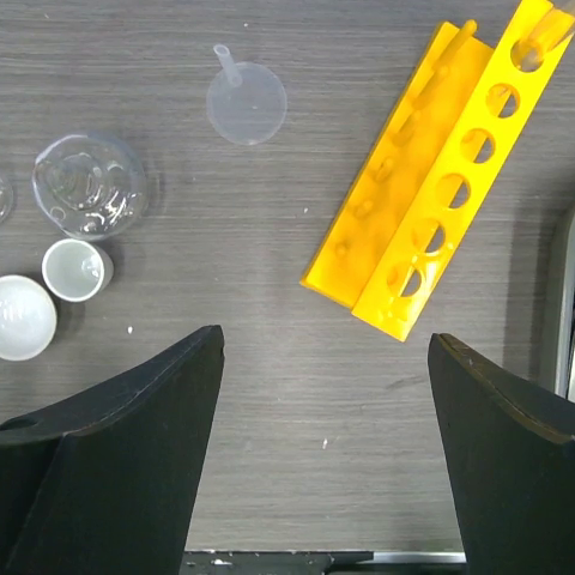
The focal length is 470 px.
Question: Which way must the white dish at (12, 310) move, left or right in the image, to line up with the gripper?
Answer: right

Question: In which horizontal direction in the image should the gripper be moved to line up with the yellow tube rack at (465, 107)?
Answer: right

Question: Picture-wise, is the yellow tube rack at (465, 107) up or down from the white dish at (12, 310)?
Answer: up

